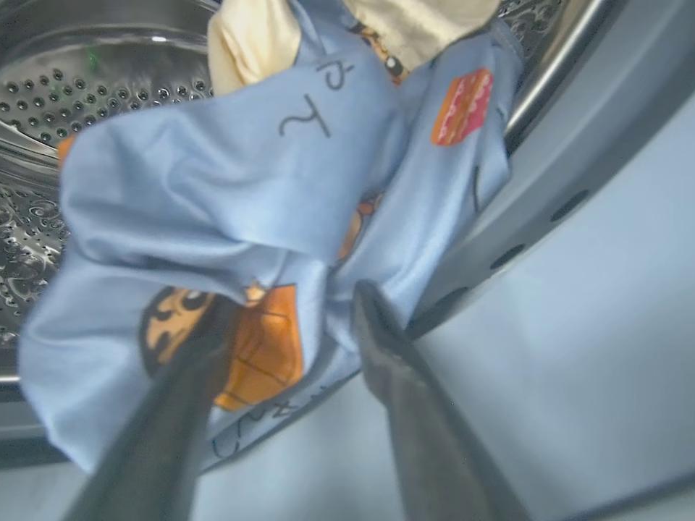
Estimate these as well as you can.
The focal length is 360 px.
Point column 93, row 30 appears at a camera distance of 0.256m.
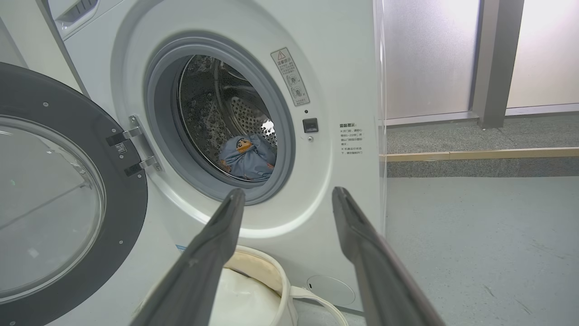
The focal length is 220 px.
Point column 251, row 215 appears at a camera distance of 0.499m.
